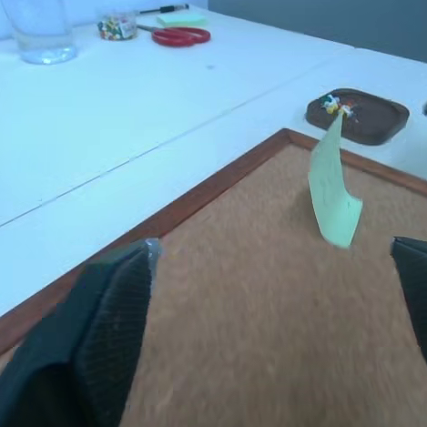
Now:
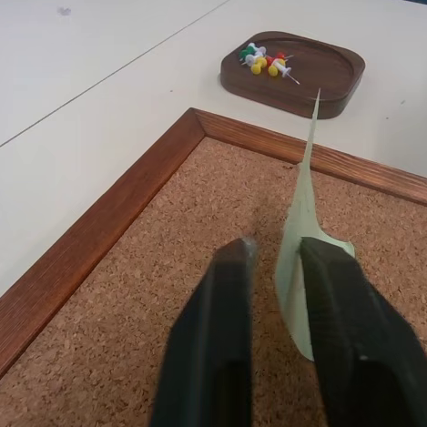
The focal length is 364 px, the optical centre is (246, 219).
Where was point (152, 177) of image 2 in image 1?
[258, 158]
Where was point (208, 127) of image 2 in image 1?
[293, 138]
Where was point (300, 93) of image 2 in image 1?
[358, 128]
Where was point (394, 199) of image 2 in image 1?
[398, 186]
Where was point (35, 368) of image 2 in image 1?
[199, 222]
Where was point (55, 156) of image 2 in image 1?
[202, 147]
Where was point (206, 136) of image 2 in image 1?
[290, 142]
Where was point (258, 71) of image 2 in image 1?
[331, 112]
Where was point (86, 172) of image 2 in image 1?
[219, 157]
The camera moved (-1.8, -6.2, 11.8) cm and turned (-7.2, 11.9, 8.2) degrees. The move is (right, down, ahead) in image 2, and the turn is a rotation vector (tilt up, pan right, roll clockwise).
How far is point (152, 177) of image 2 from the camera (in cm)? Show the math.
Same point in image 1: (258, 158)
Lens distortion: small
With the camera's turn undone = (258, 158) rotated by (7.2, -11.9, -8.2) degrees = (168, 113)
Disparity in y = 113 - 177 = -64 px
Pixels from centre = 113 - 219 = -106 px
Depth = (focal length * move down - pixels from centre * move ahead) / disparity = (364 * (-6.2) - (-106) * 11.8) / (-64) = (-2256.8 - (-1250.8)) / (-64) = -1006 / (-64) = 15.7 cm
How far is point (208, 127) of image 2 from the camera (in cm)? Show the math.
Same point in image 1: (293, 138)
Lens distortion: small
With the camera's turn undone = (293, 138) rotated by (7.2, -11.9, -8.2) degrees = (202, 88)
Disparity in y = 88 - 127 = -39 px
Pixels from centre = 88 - 219 = -131 px
Depth = (focal length * move down - pixels from centre * move ahead) / disparity = (364 * (-6.2) - (-131) * 11.8) / (-39) = (-2256.8 - (-1545.8)) / (-39) = -711 / (-39) = 18.2 cm
